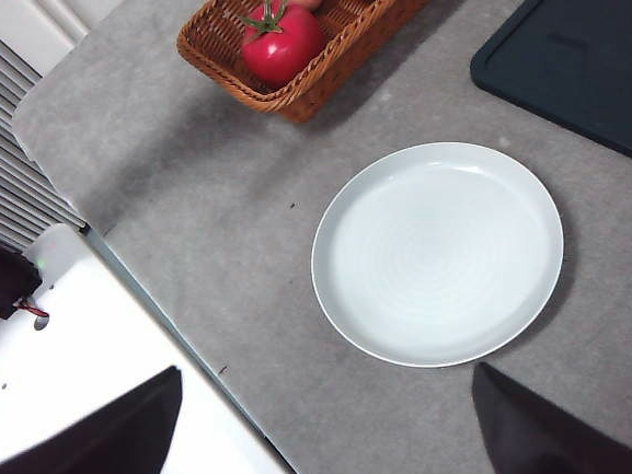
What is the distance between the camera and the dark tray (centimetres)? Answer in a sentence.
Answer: I'd estimate 40.2 centimetres.
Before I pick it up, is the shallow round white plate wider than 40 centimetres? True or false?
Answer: false
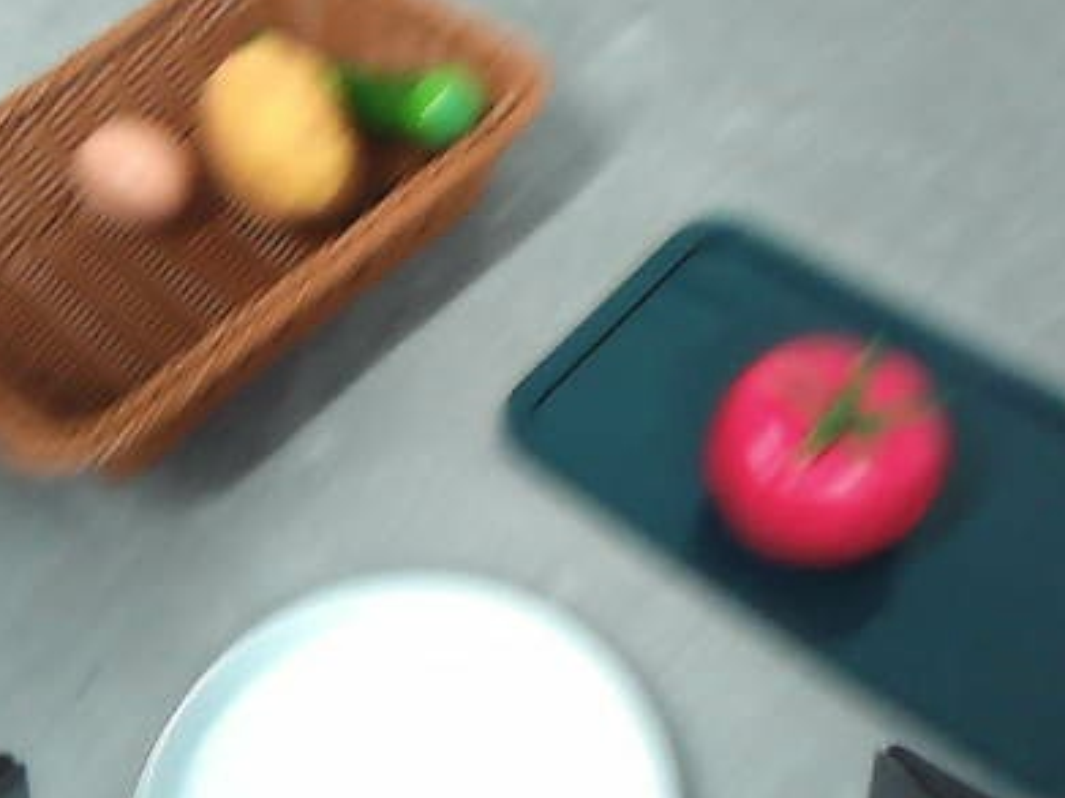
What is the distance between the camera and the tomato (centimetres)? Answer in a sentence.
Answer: I'd estimate 42.3 centimetres.
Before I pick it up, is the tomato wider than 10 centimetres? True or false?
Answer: false
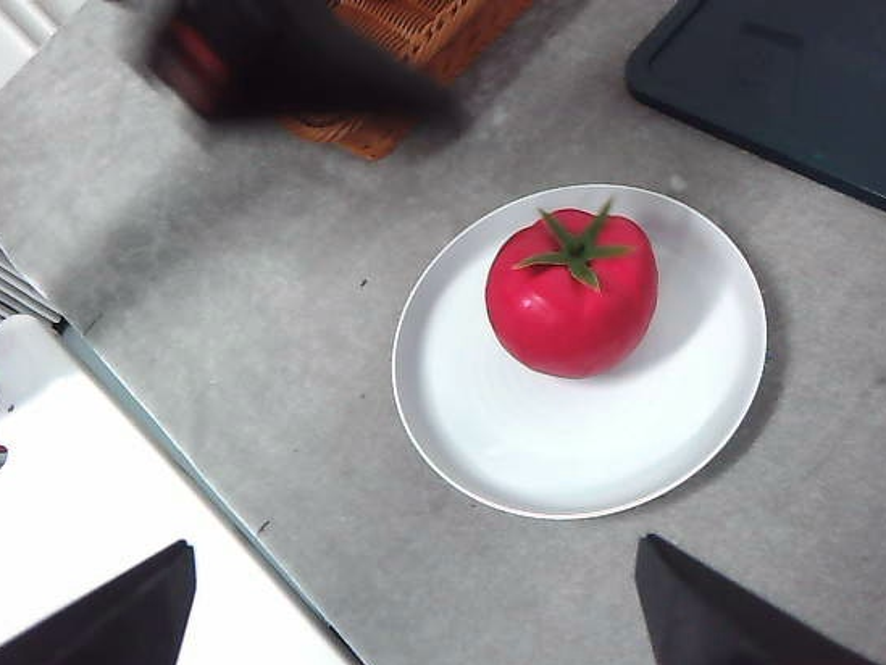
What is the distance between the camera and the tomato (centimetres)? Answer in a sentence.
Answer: I'd estimate 31.8 centimetres.
